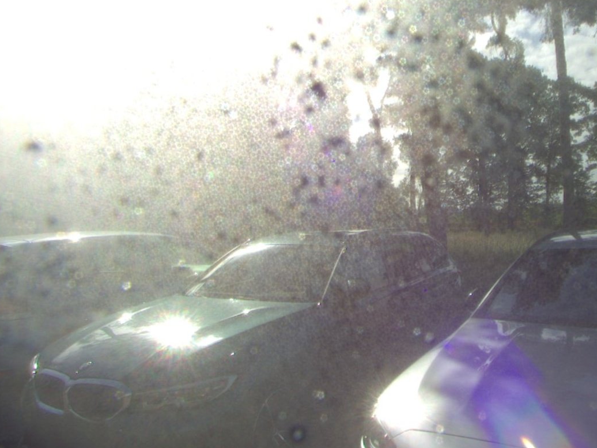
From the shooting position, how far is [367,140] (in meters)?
9.33

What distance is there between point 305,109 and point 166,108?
17.4m

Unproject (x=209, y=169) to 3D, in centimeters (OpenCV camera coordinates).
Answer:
(-394, -236, 2663)

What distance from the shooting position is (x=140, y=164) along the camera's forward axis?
34057 millimetres

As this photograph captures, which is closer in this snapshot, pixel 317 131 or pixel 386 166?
pixel 386 166

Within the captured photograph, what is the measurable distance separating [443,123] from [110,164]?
74.7ft

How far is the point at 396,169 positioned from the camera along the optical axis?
380 inches

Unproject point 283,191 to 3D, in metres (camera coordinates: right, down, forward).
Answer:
(-0.66, -1.51, 27.91)

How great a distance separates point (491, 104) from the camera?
35.7 ft

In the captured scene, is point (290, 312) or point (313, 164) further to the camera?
point (313, 164)

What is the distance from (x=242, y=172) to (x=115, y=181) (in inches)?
369

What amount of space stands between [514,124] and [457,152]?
150 cm

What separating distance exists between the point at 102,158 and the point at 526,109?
25.9 meters

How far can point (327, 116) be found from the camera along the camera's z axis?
2339cm

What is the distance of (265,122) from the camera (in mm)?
8917

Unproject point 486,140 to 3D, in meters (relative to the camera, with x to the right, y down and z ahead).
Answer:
(17.79, -7.61, 51.75)

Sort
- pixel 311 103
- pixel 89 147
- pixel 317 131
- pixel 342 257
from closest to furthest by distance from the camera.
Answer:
pixel 342 257, pixel 311 103, pixel 317 131, pixel 89 147

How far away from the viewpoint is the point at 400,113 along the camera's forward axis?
941 cm

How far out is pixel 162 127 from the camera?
83.4 ft

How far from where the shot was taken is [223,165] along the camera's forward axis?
2524 centimetres

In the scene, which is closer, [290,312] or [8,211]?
[290,312]

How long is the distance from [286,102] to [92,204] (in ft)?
191

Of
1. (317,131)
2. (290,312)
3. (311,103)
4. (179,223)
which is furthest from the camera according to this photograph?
(179,223)
